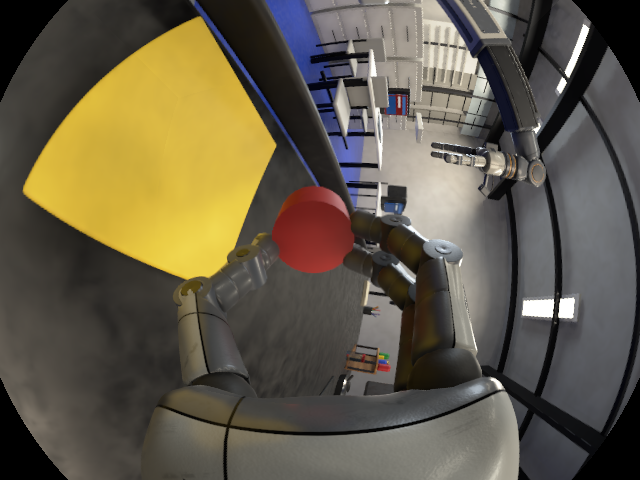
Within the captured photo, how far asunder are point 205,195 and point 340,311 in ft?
2.656

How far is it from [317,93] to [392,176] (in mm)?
3879

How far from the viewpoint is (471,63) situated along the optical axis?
2.667 metres

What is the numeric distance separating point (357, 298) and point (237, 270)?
1.405 metres

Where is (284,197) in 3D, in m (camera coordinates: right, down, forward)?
(-0.055, -0.066, 0.316)

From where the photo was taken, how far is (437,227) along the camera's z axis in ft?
15.790

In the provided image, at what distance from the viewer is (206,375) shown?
0.045 metres

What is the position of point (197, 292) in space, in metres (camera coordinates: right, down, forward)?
(-0.051, 0.022, 0.075)

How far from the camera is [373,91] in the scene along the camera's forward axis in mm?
1639

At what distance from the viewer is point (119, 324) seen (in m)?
0.092

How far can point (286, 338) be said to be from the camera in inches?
14.57

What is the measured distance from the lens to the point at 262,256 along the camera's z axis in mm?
109

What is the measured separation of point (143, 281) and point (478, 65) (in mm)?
6261

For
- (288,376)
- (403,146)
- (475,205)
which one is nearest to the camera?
(288,376)

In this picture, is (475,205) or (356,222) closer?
(356,222)

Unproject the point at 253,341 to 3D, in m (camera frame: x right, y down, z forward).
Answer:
(-0.095, 0.145, 0.265)

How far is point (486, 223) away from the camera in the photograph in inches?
173.18

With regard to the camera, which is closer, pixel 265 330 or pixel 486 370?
pixel 265 330

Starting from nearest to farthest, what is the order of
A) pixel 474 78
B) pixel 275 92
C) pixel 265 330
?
pixel 275 92
pixel 265 330
pixel 474 78

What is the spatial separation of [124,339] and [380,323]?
17.053ft

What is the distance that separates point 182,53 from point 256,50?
9.1cm

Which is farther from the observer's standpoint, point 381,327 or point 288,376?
point 381,327

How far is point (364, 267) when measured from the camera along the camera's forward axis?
0.117m
